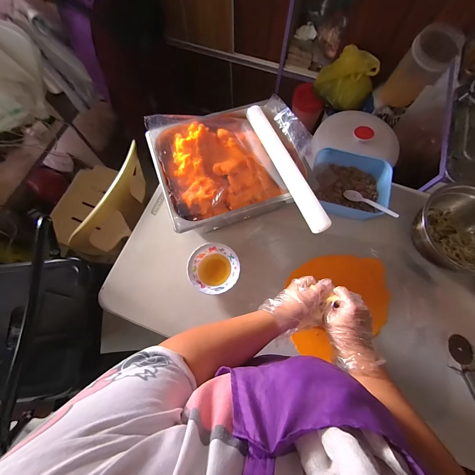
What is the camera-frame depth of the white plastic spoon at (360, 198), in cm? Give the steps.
Opposite edges: (342, 193), (398, 214)
True size across the line of sight ≈ 15.2 cm
Size in pixels = √((398 − 342)² + (214 − 193)²) = 60 px
Focal length ≈ 230 px
Distance = focal length × true size / size in pixels = 230 × 15.2 / 60 = 58.3 cm
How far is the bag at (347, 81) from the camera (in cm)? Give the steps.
Opposite edges: (366, 51), (328, 105)
True size across the line of sight ≈ 27.9 cm
Size in pixels = √((366 − 328)² + (105 − 51)²) = 66 px
Distance = focal length × true size / size in pixels = 230 × 27.9 / 66 = 97.2 cm
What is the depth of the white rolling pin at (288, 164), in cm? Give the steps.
Opposite edges: (249, 107), (324, 230)
True size across the line of sight ≈ 31.5 cm
Size in pixels = √((324 − 249)² + (230 − 107)²) = 144 px
Distance = focal length × true size / size in pixels = 230 × 31.5 / 144 = 50.3 cm
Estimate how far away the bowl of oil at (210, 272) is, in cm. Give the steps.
Opposite edges: (186, 268), (240, 268)
True size across the line of sight ≈ 13.4 cm
Size in pixels = 240 − 186 = 54 px
Distance = focal length × true size / size in pixels = 230 × 13.4 / 54 = 57.1 cm
